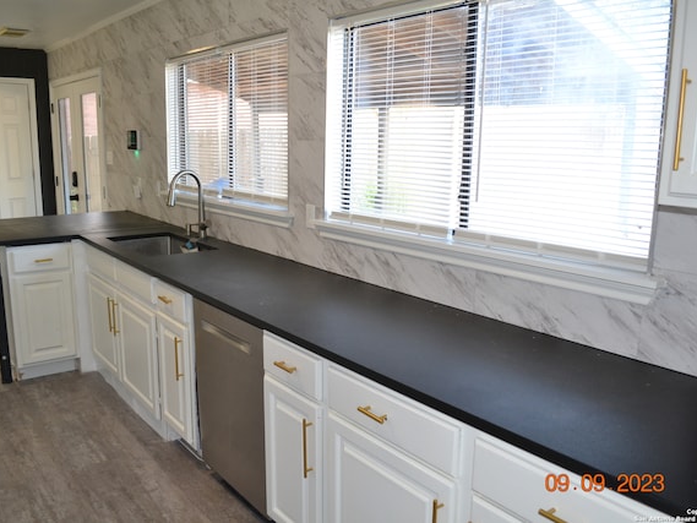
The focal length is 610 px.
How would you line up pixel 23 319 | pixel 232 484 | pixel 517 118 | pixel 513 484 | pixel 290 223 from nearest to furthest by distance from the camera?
pixel 513 484 → pixel 517 118 → pixel 232 484 → pixel 290 223 → pixel 23 319

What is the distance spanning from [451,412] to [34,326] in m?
3.18

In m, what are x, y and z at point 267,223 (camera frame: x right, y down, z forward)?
(-0.44, -0.20, 3.29)

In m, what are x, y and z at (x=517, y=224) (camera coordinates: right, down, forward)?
(0.58, -0.13, 2.08)

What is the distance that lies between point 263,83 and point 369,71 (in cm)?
86

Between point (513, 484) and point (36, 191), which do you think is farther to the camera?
point (36, 191)

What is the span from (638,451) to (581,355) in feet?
1.86

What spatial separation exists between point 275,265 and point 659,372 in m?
1.84

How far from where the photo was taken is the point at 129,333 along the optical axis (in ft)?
10.7

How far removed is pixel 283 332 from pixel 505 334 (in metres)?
0.73

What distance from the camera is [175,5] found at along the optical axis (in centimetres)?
395

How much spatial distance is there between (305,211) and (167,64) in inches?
73.7

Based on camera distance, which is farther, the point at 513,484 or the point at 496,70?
the point at 496,70

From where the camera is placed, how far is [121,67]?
15.6 feet

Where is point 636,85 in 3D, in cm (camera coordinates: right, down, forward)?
(80, -49, 171)

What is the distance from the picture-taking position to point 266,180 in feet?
11.0

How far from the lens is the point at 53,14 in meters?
4.69

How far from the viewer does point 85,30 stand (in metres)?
5.32

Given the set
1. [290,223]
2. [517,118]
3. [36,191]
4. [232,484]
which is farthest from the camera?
[36,191]

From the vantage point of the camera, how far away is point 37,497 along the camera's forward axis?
257 centimetres

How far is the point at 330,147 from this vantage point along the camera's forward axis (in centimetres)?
281

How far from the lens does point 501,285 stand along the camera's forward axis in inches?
83.6
